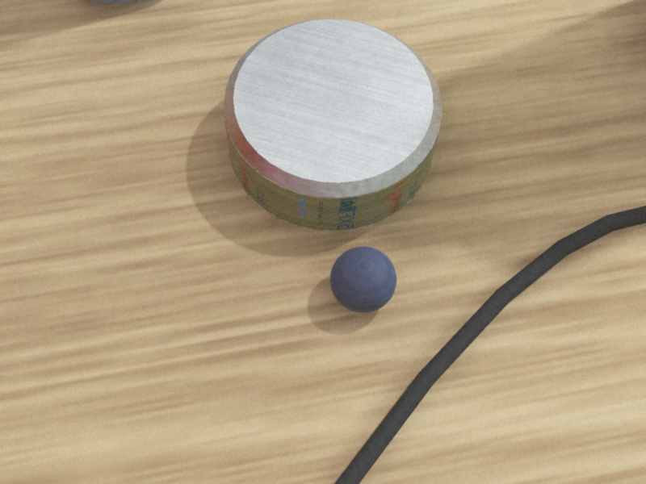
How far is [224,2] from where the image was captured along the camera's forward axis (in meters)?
0.410

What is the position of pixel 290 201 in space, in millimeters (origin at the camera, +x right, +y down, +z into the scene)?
(-12, -15, 338)

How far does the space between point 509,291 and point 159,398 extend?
0.447 feet

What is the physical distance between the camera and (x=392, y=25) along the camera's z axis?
406 mm

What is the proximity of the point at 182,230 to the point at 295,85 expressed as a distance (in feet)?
0.237

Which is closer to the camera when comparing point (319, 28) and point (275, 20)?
point (319, 28)

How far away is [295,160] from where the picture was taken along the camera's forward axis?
1.086ft

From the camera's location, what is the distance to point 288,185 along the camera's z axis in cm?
33.0

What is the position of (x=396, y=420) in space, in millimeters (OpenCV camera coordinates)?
(26, 63, 316)

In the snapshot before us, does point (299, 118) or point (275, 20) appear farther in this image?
point (275, 20)

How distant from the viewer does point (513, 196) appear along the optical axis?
1.205 feet

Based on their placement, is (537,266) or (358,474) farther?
(537,266)

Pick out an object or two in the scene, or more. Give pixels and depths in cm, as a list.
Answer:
- ball [362, 279]: 32.2 cm

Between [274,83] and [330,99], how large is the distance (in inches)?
0.90

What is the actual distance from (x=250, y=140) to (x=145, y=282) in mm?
68

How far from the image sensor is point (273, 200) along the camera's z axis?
1.128ft

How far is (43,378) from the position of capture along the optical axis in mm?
326

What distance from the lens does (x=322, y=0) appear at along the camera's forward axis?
0.412m
